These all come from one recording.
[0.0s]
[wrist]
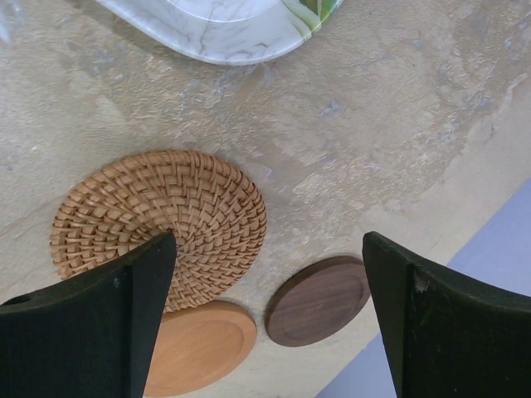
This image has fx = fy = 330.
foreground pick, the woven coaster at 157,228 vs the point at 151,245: The point at 151,245.
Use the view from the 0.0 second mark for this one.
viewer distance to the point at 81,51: 0.106 m.
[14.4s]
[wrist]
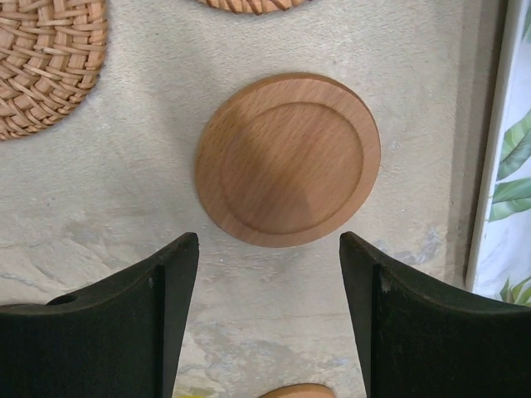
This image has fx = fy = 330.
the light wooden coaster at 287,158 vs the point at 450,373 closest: The point at 450,373.
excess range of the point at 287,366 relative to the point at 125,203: 0.107 m.
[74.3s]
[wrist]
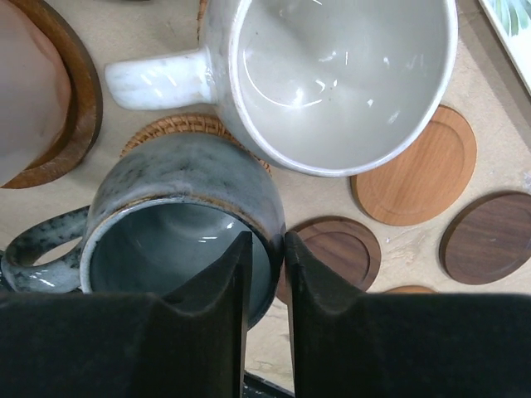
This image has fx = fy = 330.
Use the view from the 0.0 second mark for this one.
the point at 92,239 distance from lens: 0.141 m.
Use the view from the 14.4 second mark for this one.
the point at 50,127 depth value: 0.127 m.
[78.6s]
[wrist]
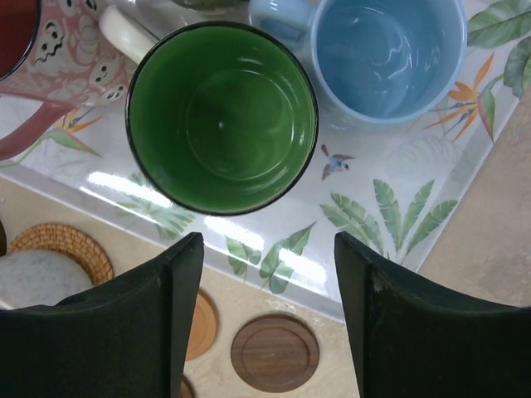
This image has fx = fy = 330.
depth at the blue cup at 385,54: 0.259 m.
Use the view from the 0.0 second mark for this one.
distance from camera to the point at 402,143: 0.189 m.
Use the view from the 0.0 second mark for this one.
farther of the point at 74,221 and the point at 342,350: The point at 342,350.
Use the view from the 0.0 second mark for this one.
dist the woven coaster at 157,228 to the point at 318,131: 0.090 m.
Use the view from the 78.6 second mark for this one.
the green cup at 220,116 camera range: 0.266 m.
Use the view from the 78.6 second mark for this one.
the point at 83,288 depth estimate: 0.279 m.
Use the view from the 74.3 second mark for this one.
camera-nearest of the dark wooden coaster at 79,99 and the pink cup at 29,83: The pink cup.
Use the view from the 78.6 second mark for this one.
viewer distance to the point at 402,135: 0.280 m.
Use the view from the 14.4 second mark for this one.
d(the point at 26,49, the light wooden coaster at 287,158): 0.104 m.
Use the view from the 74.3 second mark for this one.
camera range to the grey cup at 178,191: 0.119 m.
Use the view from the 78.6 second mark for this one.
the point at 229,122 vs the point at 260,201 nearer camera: The point at 260,201.
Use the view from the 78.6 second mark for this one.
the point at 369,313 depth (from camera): 0.097 m.
